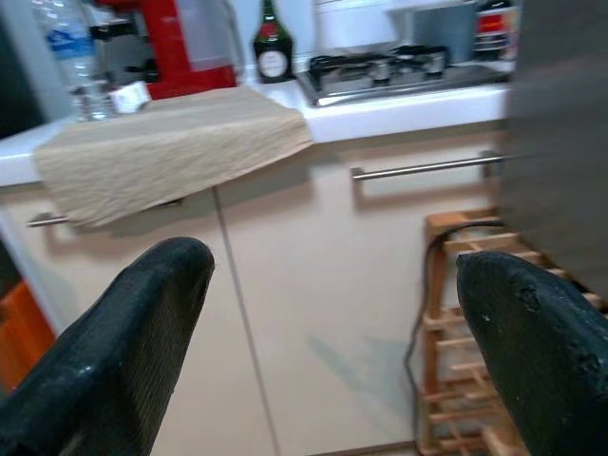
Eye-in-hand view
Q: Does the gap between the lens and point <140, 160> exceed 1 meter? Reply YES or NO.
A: NO
